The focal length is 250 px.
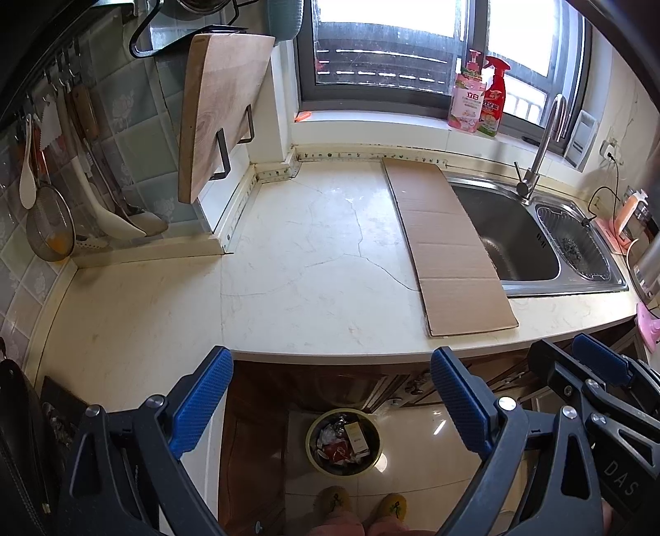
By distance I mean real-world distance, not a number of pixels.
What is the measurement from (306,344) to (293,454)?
0.77 m

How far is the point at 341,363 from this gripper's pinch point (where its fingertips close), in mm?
233

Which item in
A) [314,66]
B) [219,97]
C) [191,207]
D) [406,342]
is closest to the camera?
[219,97]

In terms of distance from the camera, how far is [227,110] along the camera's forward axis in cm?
28.8

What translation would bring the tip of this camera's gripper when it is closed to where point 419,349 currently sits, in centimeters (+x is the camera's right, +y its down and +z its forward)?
(12.5, 6.2, 19.2)

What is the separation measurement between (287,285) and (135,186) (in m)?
0.32

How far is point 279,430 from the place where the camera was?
726 mm

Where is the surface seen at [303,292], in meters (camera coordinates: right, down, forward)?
(-0.038, 0.021, 0.386)

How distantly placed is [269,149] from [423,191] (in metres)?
0.38

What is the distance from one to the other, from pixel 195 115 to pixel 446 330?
0.42m

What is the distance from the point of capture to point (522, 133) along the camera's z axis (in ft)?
2.01

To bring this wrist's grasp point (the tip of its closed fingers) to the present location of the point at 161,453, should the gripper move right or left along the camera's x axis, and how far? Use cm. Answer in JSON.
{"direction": "left", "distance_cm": 4.6}

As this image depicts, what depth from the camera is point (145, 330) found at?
0.34 metres

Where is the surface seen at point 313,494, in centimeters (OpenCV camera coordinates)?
(-5.9, 82.9, 71.3)

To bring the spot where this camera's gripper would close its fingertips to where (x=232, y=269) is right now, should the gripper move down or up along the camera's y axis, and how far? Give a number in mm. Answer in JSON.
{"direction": "up", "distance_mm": 51}

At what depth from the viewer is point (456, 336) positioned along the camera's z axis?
0.33 m

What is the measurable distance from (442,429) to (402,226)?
89.2 centimetres

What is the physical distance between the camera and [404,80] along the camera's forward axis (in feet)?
1.97

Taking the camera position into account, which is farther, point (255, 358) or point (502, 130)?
point (502, 130)

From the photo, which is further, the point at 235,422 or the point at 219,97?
the point at 235,422

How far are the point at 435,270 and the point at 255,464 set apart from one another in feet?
1.87

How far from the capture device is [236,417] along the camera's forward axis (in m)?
0.40

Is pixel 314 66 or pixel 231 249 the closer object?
pixel 231 249

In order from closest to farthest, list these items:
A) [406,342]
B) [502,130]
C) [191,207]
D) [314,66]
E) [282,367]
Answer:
1. [406,342]
2. [191,207]
3. [282,367]
4. [314,66]
5. [502,130]

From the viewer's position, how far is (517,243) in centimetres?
61.8

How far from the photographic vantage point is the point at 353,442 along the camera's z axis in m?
0.75

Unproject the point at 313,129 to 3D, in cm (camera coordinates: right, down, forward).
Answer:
(-4.0, -40.3, 59.9)
